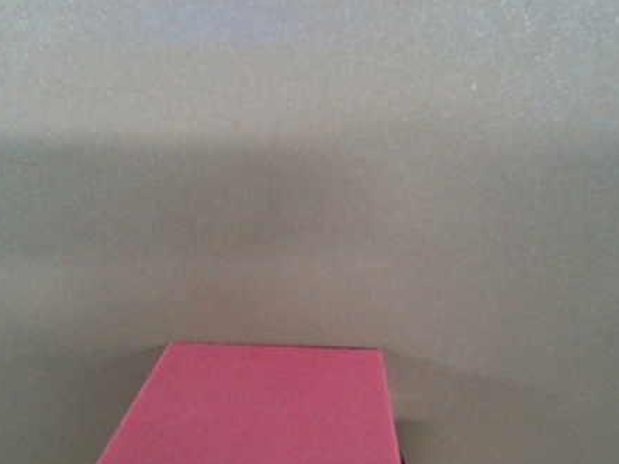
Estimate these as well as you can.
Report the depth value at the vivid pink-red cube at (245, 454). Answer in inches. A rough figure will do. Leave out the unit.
4

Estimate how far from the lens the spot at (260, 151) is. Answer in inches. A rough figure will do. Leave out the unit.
5

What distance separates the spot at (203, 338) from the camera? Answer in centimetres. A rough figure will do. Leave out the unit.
15

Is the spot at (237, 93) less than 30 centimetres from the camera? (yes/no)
Yes.

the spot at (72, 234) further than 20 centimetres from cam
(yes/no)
No.

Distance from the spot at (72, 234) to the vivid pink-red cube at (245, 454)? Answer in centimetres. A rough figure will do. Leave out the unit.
8

